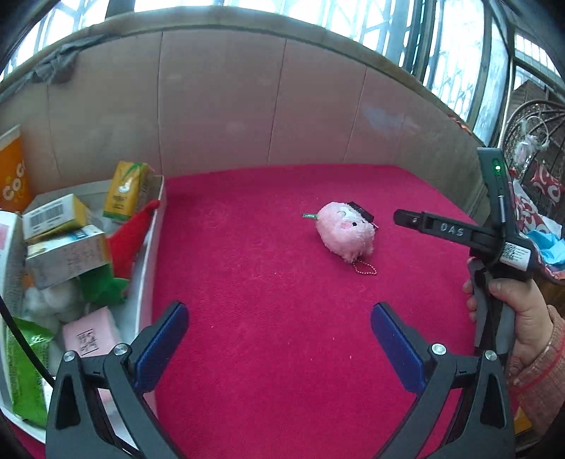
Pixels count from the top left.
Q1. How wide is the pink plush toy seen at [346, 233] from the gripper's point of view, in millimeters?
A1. 78mm.

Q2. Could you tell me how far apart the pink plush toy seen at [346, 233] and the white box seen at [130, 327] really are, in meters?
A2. 0.225m.

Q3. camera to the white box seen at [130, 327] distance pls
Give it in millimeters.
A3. 140mm.

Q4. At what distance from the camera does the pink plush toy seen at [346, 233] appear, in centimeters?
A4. 22.1cm.

